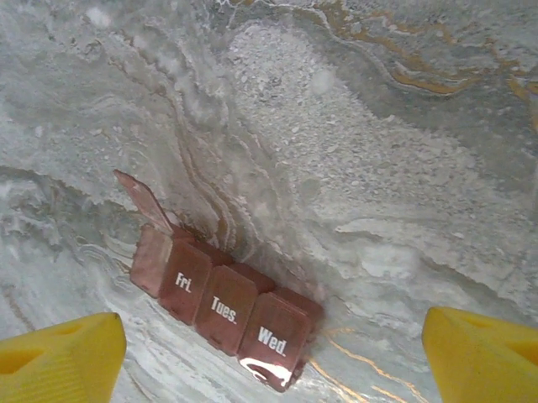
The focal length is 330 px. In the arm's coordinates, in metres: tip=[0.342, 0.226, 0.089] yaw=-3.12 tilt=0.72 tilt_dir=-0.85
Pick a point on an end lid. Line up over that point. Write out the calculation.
End lid: pixel (144, 197)
Spot straight below the gripper: (348, 287)
Offset right in the image ≈ -0.088 m
Offset up in the image ≈ 0.045 m
Image right, in the arm's axes = (cos(yaw), sin(yaw)) = (cos(-3.12), sin(-3.12)) = (-1.000, -0.022)
Image up, in the arm's axes = (-sin(yaw), cos(yaw)) = (0.022, -1.000)
Move = offset right · image right + offset up · image up = -0.088 · (-1.000, -0.022) + 0.045 · (0.022, -1.000) = (0.089, -0.043) m
Goal = tip + move = (0.342, 0.226) + (0.089, -0.043) = (0.431, 0.183) m
Distance to move = √(0.089² + (-0.043)²) = 0.099 m
Lined up before moving (within 0.02 m)? 0.099 ≥ 0.02, so no
